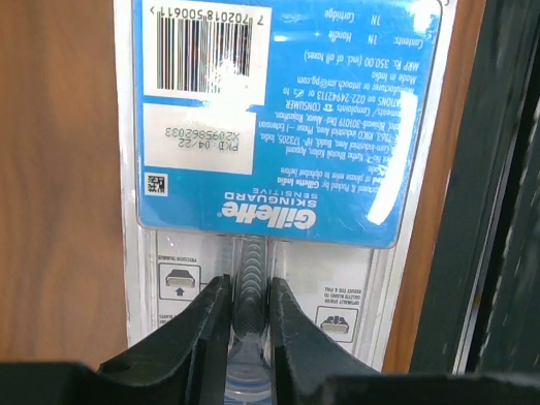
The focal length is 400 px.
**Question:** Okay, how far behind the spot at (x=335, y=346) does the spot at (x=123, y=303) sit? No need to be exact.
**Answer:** Something like 0.11m.

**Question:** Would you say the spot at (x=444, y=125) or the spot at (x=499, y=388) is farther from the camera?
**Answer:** The spot at (x=444, y=125) is the more distant one.

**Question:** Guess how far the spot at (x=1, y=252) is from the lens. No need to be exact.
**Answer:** 0.19m or so.

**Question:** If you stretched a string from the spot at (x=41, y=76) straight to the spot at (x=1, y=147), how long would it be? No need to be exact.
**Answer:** Roughly 0.04m.

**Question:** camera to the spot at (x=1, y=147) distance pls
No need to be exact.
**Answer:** The depth is 0.18m.

